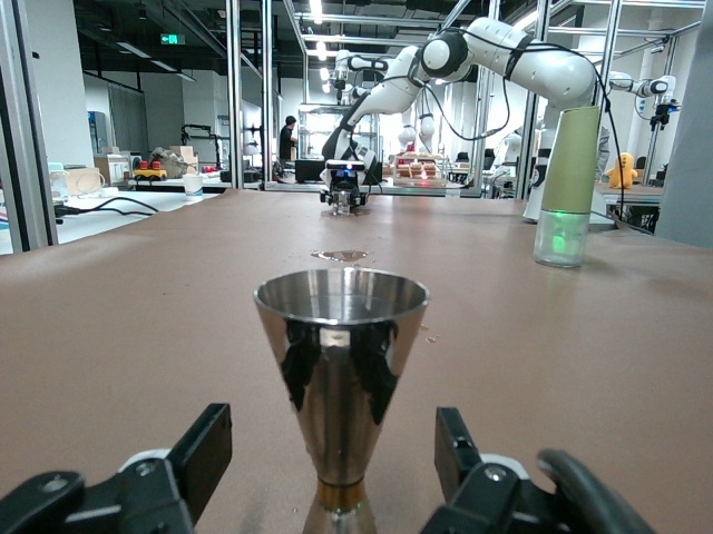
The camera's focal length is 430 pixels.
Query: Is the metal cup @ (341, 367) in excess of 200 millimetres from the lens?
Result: No
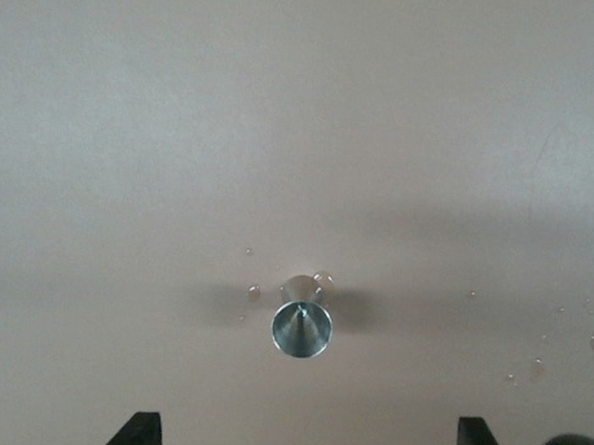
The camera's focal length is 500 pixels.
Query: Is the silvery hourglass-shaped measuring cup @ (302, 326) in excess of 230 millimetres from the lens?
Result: Yes
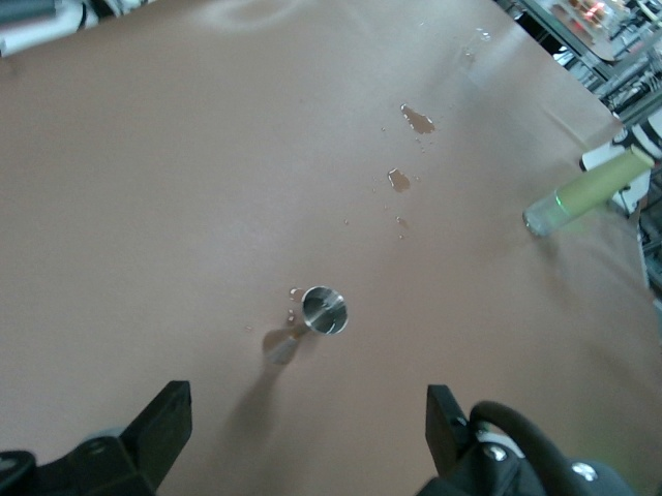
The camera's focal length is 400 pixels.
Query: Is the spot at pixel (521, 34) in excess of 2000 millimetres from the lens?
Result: No
